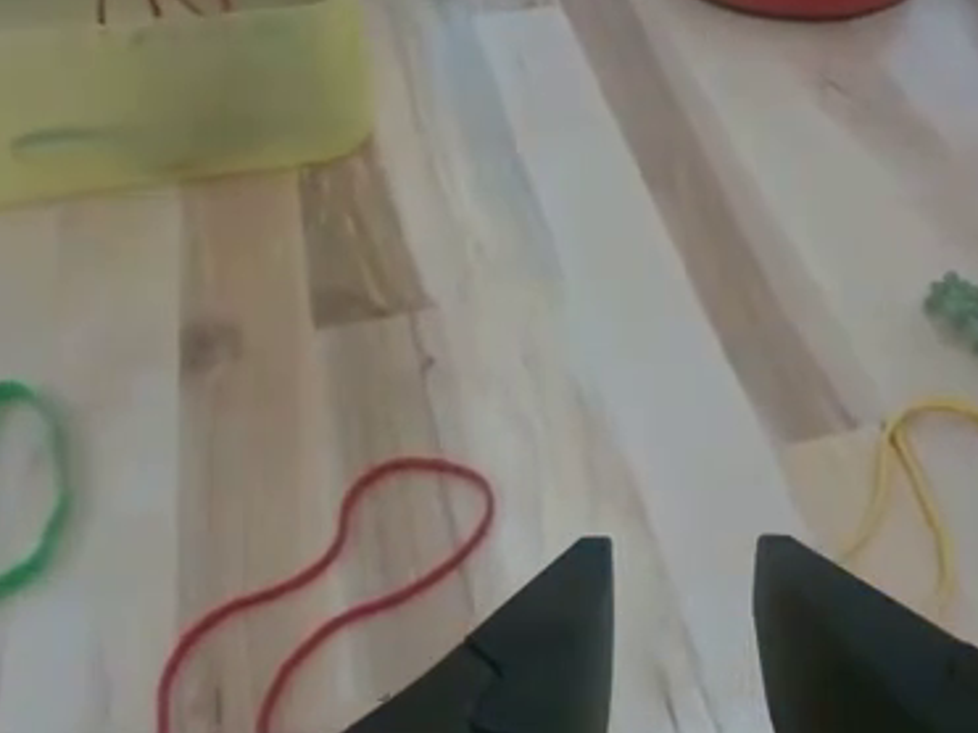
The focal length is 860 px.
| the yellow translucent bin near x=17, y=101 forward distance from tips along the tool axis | 209 millimetres |
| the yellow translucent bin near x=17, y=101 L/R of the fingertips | left |
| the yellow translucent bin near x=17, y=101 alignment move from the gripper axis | left: 209 millimetres, then up: 56 millimetres |
